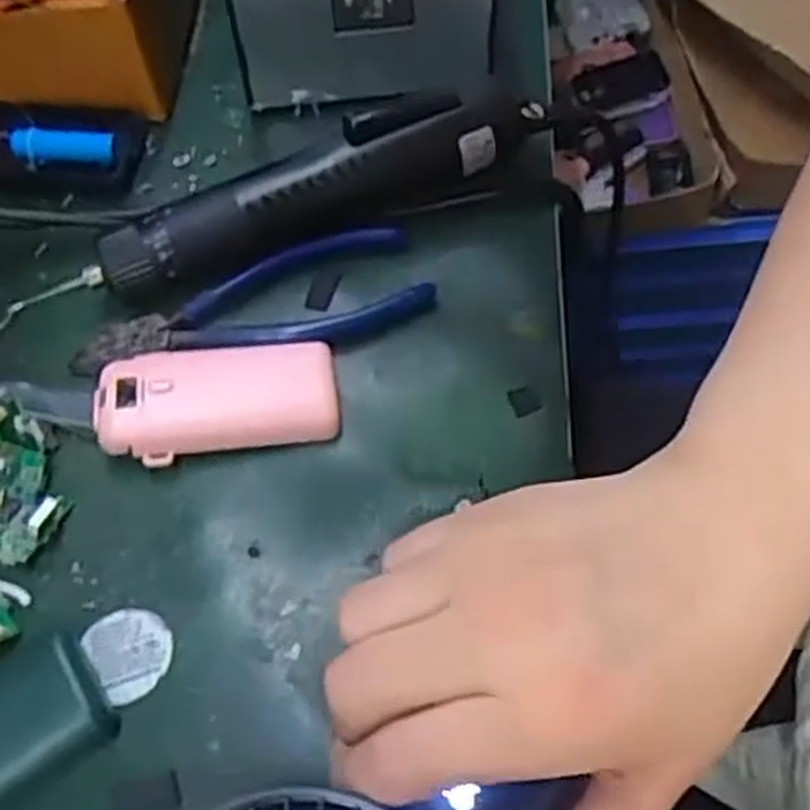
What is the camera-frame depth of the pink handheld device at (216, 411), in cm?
37.0
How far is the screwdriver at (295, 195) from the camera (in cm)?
41.1
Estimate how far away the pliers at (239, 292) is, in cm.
39.7
